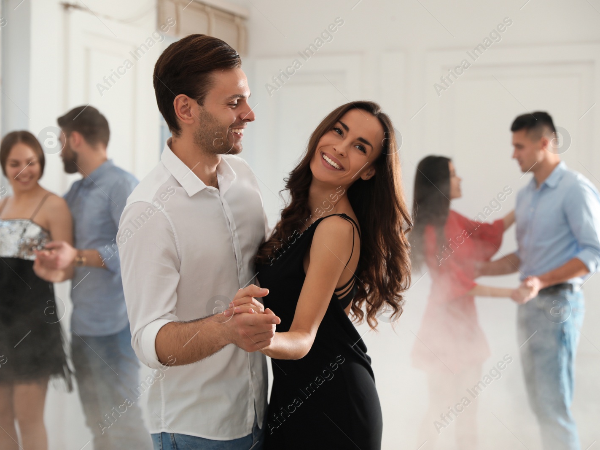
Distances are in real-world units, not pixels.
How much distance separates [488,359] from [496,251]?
0.54m

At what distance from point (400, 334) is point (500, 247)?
680mm

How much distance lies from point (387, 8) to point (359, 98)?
48 cm

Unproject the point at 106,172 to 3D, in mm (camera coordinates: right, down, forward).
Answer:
(-901, -246, 2369)

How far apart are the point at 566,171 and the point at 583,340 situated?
82 centimetres

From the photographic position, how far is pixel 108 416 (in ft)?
8.41

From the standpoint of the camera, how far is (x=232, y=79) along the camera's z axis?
127cm

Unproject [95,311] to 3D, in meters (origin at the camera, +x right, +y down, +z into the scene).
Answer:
(-0.97, 0.41, 2.40)

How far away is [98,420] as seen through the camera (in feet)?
8.39

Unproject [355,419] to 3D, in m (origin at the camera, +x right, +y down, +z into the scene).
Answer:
(0.14, 0.50, 1.30)

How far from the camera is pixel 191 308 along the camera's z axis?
1260 millimetres

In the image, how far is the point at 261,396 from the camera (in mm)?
1349

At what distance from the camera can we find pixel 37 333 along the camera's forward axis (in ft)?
7.98

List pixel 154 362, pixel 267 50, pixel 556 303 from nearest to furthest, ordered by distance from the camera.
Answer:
1. pixel 154 362
2. pixel 556 303
3. pixel 267 50

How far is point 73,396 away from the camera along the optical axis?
2.58 meters

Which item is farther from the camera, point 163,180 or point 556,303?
point 556,303

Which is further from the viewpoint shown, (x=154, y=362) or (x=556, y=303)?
(x=556, y=303)

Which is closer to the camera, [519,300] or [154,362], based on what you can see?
[154,362]

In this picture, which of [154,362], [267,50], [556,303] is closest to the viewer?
[154,362]

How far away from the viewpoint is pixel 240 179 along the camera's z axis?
1.41 metres

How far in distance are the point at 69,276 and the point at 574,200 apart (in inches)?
93.0

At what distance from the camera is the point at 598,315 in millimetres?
2425

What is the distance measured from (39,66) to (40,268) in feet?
3.04
